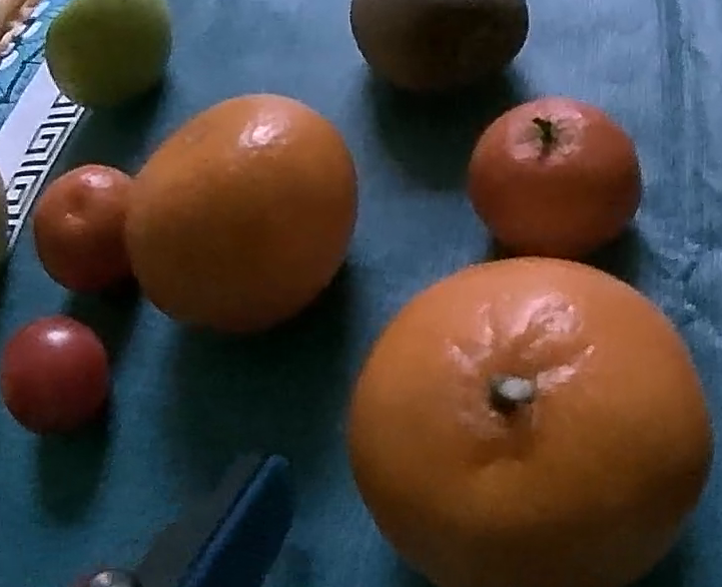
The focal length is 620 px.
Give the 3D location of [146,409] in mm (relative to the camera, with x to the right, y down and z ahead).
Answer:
(-58, 30, 154)

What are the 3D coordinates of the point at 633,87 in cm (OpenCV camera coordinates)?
(7.5, -5.9, 15.5)

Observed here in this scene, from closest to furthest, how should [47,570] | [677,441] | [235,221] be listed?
[677,441] < [235,221] < [47,570]

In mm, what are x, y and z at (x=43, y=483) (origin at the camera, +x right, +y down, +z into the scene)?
(-95, 52, 155)

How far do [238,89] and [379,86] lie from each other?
0.054 meters

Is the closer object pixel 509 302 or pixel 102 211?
pixel 509 302

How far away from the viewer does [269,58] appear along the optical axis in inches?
8.19

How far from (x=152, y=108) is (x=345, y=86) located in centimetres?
8.0

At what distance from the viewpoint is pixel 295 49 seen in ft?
0.677

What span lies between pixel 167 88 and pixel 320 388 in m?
0.142

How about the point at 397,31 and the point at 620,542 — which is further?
the point at 397,31

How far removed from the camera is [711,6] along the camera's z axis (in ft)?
0.535

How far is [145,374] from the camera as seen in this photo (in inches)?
6.26

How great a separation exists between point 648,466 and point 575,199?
0.063m

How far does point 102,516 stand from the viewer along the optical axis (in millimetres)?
144

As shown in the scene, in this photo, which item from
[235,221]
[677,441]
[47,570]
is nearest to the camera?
[677,441]

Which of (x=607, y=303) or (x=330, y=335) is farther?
(x=330, y=335)

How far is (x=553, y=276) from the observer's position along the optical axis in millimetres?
89

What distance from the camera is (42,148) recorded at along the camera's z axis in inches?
9.10

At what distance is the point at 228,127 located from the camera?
0.127 meters

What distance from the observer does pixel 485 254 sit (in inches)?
5.66

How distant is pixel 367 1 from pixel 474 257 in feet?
0.269

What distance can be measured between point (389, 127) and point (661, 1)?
10.2 centimetres
